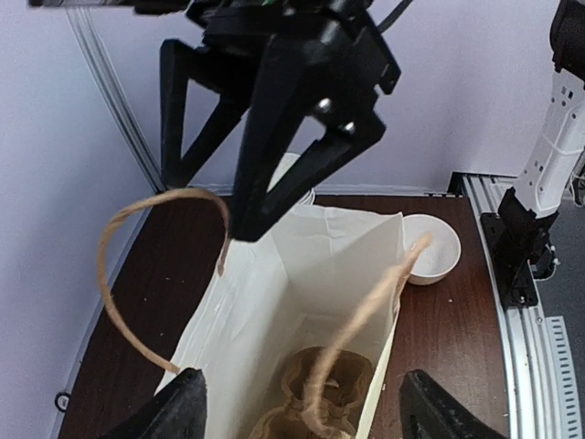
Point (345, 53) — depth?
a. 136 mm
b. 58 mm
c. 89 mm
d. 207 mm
c
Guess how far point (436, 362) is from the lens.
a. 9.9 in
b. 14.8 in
b
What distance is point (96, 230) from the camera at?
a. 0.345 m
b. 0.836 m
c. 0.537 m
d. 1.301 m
c
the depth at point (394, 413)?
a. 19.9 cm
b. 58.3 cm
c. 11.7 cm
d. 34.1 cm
d
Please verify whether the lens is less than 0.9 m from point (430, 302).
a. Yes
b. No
a
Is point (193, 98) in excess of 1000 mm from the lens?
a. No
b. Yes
a
